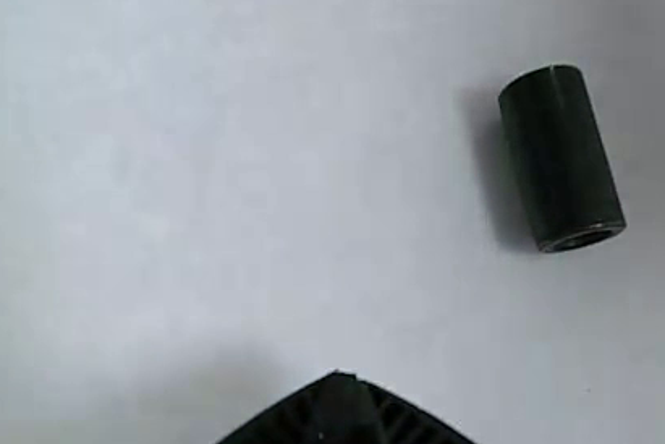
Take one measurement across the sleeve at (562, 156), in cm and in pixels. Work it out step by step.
True size ≈ 1.8 cm
Opposite edges: (512, 172), (602, 145)
Apparent size = √((602 − 512)² + (172 − 145)²) = 94 px
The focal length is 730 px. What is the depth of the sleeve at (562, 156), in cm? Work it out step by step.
Distance = focal length × true size / apparent size = 730 × 1.8 / 94 = 14.0 cm
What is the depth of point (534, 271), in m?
0.155
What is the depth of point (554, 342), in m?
0.151
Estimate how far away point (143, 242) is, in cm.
16.1
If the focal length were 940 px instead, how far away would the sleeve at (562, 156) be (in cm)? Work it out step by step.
Distance = focal length × true size / apparent size = 940 × 1.8 / 94 = 18.0 cm
